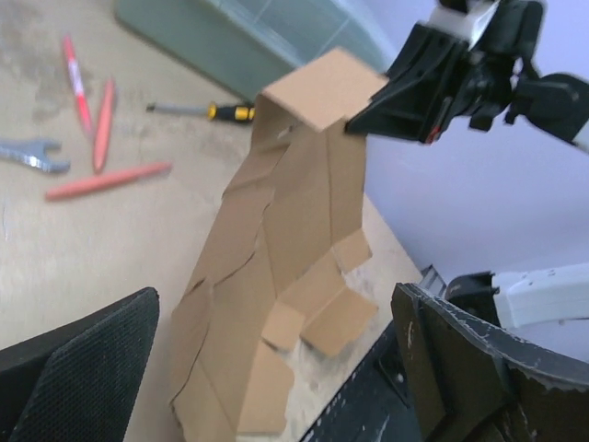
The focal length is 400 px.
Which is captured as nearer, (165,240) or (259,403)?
(259,403)

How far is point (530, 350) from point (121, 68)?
0.52 meters

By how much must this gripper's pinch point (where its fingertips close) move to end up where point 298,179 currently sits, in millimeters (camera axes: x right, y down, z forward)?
(9, -62, 202)

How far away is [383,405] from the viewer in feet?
1.50

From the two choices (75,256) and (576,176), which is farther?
(576,176)

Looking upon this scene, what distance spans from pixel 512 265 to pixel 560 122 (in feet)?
1.43

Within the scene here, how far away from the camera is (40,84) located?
14.95 inches

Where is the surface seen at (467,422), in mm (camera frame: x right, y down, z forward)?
(42, 49, 95)

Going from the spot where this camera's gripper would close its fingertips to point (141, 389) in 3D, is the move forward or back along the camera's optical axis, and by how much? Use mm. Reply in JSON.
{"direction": "forward", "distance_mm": 138}

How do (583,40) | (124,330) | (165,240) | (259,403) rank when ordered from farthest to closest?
1. (583,40)
2. (165,240)
3. (259,403)
4. (124,330)

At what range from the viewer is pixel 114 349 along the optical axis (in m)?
0.11

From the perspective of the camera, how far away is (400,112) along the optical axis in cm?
36.9

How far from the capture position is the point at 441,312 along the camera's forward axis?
115 millimetres

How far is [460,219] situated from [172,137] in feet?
1.90

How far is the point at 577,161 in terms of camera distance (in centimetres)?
66.6

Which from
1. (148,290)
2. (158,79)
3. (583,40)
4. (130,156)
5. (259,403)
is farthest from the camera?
(583,40)

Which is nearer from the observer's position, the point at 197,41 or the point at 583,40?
the point at 197,41

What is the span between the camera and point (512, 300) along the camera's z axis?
1.513 ft

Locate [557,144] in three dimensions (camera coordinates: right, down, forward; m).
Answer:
(0.459, -0.134, 0.677)

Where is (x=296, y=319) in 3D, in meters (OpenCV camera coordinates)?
(0.003, 0.107, 0.430)

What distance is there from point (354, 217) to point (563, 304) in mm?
256

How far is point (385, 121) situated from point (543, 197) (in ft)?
1.63

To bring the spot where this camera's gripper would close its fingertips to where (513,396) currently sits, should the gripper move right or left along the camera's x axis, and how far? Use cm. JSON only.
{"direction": "right", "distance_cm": 4.7}

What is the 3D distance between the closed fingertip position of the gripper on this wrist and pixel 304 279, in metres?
0.30

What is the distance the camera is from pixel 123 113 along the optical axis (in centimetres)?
43.8

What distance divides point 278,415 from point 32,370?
1.035ft

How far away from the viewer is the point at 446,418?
10.8 cm
